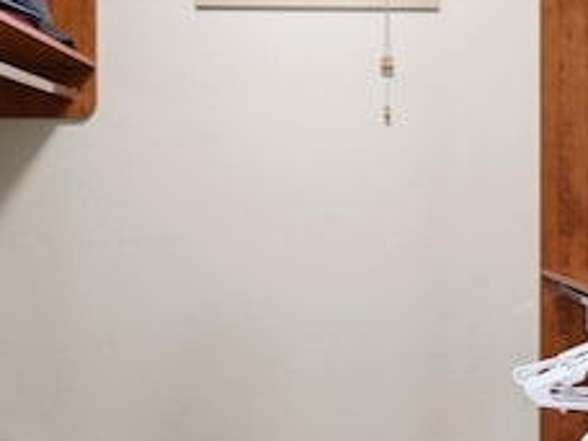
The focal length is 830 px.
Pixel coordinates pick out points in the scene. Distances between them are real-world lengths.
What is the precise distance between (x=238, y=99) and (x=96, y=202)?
20.7 inches

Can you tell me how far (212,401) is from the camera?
2.57 metres

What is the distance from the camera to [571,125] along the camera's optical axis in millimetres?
2391

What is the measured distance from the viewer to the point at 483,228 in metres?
2.50

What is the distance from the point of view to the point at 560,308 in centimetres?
243

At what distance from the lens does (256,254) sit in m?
2.55

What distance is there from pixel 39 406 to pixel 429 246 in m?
1.26

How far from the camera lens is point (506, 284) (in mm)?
2498

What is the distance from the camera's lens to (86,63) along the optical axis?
92.6 inches

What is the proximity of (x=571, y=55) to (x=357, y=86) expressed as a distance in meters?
0.65

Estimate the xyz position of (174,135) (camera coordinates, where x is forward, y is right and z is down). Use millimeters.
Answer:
(2539, -354, -258)

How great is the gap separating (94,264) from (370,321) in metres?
0.85

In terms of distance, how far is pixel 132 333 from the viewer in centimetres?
257

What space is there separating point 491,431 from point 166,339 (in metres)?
1.03

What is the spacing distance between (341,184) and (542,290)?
690mm

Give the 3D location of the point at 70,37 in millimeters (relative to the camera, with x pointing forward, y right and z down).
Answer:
(2344, -608, -507)

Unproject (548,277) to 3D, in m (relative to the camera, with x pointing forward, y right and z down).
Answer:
(2.40, 0.75, 0.17)

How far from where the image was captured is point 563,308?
2434 mm
